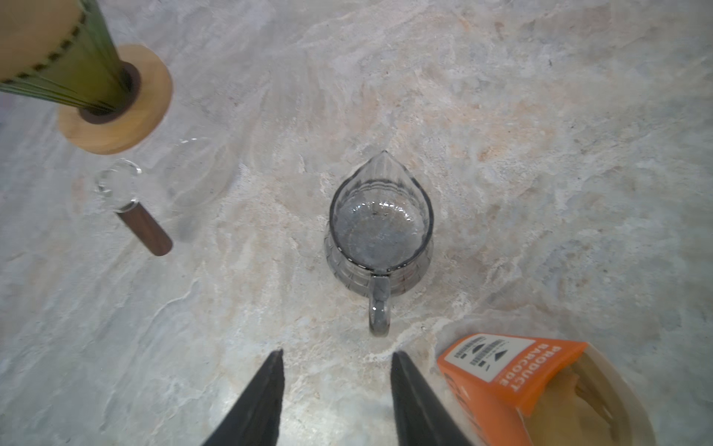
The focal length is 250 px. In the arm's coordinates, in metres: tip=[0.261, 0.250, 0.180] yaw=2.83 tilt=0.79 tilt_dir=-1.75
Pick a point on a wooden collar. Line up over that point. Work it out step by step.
Wooden collar: pixel (115, 131)
Going straight down, the gripper lands at: (356, 329)
Error right in the image ≈ -0.188 m
Error up in the image ≈ 0.149 m
Image right, in the arm's axes = (cos(yaw), sin(yaw)) = (cos(2.83), sin(2.83)) = (-0.952, 0.307)
Image up, in the arm's axes = (-sin(yaw), cos(yaw)) = (-0.307, -0.952)
Move = error right × image right + error up × image up = -0.188 × (-0.952, 0.307) + 0.149 × (-0.307, -0.952) = (0.133, -0.200) m
Target = tip + move = (0.261, 0.250) + (0.133, -0.200) = (0.394, 0.050) m
Distance to move = √(0.133² + (-0.200)²) = 0.240 m
Lined up before moving (within 0.02 m)? 0.240 ≥ 0.02, so no
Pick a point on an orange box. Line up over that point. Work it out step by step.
Orange box: pixel (501, 371)
Going straight down, the gripper lands at: (356, 329)
Error right in the image ≈ 0.095 m
Error up in the image ≈ -0.017 m
Image right, in the arm's axes = (cos(yaw), sin(yaw)) = (cos(2.83), sin(2.83)) = (-0.952, 0.307)
Image up, in the arm's axes = (-sin(yaw), cos(yaw)) = (-0.307, -0.952)
Move = error right × image right + error up × image up = 0.095 × (-0.952, 0.307) + (-0.017) × (-0.307, -0.952) = (-0.085, 0.045) m
Target = tip + move = (0.261, 0.250) + (-0.085, 0.045) = (0.176, 0.295) m
Distance to move = √((-0.085)² + 0.045²) = 0.096 m
Lined up before moving (within 0.02 m)? 0.096 ≥ 0.02, so no
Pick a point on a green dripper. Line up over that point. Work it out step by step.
Green dripper: pixel (88, 77)
Going straight down, the gripper lands at: (356, 329)
Error right in the image ≈ -0.173 m
Error up in the image ≈ 0.163 m
Image right, in the arm's axes = (cos(yaw), sin(yaw)) = (cos(2.83), sin(2.83)) = (-0.952, 0.307)
Image up, in the arm's axes = (-sin(yaw), cos(yaw)) = (-0.307, -0.952)
Move = error right × image right + error up × image up = -0.173 × (-0.952, 0.307) + 0.163 × (-0.307, -0.952) = (0.115, -0.208) m
Target = tip + move = (0.261, 0.250) + (0.115, -0.208) = (0.376, 0.042) m
Distance to move = √(0.115² + (-0.208)²) = 0.238 m
Lined up before moving (within 0.02 m)? 0.238 ≥ 0.02, so no
